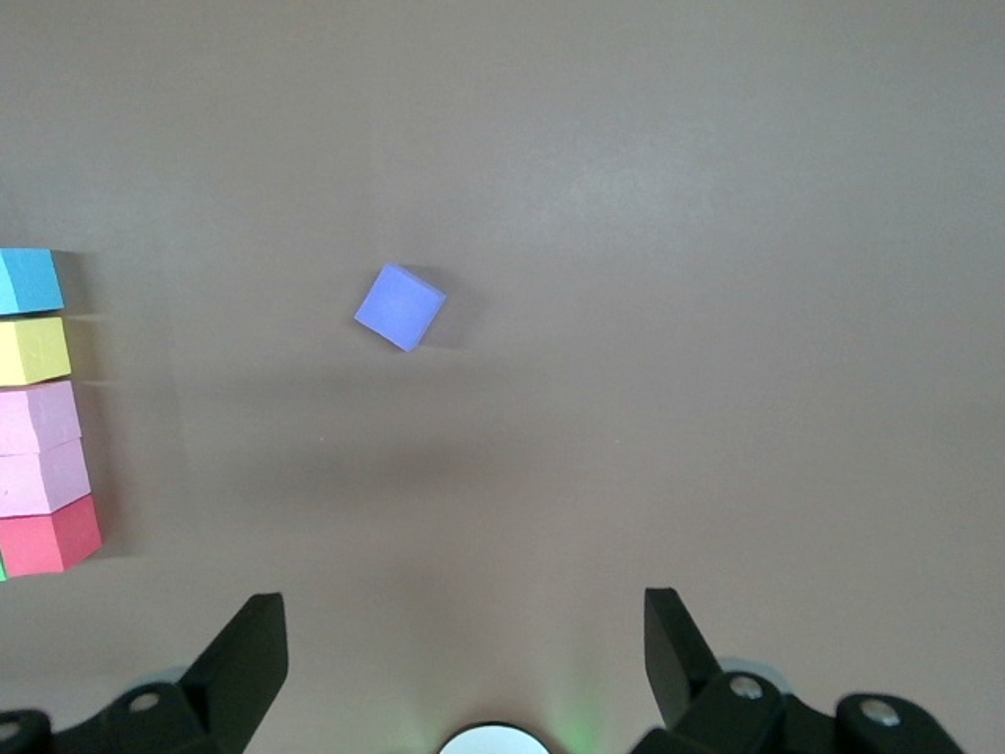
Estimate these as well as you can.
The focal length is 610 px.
Prompt: For a viewer looking at a mirror reflection of this photo, which item sits on the left-hand side, the blue block seen at column 399, row 307 or the pink block seen at column 40, row 483?
(A) the pink block (B) the blue block
Response: B

Prompt: After rotating this photo by 180 degrees, is the pink block seen at column 40, row 483 to the right or left of the blue block seen at column 399, row 307?
(A) right (B) left
Response: A

